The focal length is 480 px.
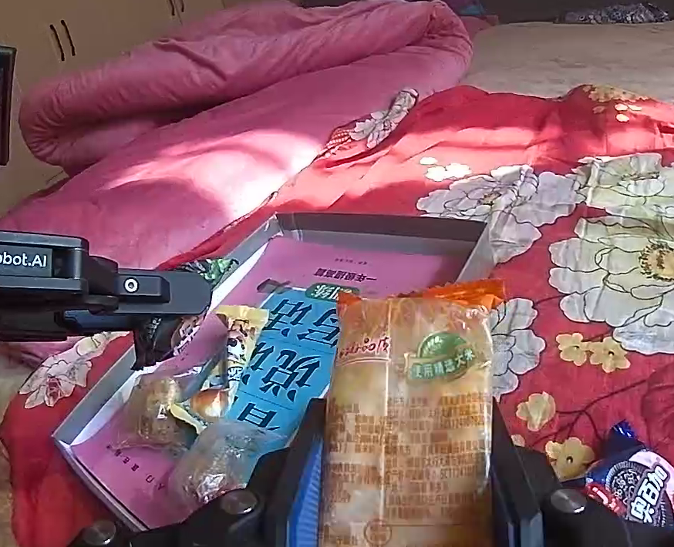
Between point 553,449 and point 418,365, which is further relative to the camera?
point 553,449

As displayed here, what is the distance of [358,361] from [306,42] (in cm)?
86.8

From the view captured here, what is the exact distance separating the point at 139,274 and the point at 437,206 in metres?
0.325

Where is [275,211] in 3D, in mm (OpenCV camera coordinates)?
(-70, -70, 532)

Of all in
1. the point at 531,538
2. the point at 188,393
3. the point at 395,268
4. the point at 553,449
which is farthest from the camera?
the point at 395,268

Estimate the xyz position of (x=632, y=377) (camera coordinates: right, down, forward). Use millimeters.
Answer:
(152, 54, 207)

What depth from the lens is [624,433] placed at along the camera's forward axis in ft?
0.594

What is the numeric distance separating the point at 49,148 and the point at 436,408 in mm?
1038

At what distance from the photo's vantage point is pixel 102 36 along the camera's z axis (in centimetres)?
210.6

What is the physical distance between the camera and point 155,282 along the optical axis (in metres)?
0.182

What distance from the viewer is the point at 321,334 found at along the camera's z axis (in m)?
0.341

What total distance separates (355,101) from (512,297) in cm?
52.3

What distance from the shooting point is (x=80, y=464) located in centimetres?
29.2

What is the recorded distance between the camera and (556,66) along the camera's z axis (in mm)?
874

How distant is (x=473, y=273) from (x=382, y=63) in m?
0.665

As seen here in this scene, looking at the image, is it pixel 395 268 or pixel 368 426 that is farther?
pixel 395 268

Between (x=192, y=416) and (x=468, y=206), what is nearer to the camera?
(x=192, y=416)

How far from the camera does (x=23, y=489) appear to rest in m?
0.296

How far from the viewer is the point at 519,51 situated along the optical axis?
3.626ft

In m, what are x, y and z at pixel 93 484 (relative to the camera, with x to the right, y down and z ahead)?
(-0.167, 0.136, 0.263)

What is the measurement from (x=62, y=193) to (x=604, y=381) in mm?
636

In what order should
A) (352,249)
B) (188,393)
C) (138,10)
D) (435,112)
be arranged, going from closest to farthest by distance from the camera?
(188,393), (352,249), (435,112), (138,10)

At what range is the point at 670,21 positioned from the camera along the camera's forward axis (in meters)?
1.201
